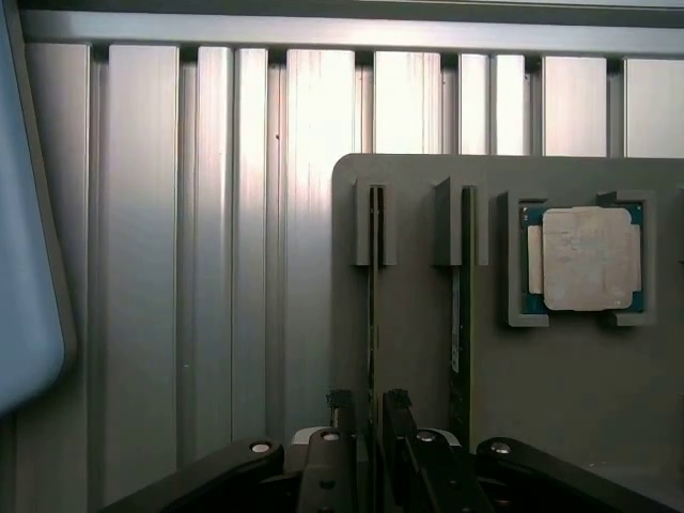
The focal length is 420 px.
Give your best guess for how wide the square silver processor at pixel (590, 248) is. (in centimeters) 4.8
